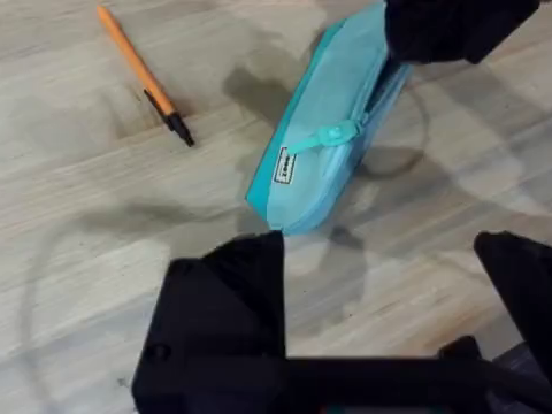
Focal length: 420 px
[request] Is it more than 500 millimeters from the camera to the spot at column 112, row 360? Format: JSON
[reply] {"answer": false}
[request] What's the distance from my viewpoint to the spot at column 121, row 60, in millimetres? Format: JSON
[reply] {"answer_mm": 385}
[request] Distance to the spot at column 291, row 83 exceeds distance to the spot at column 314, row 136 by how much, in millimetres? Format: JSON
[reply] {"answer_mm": 76}
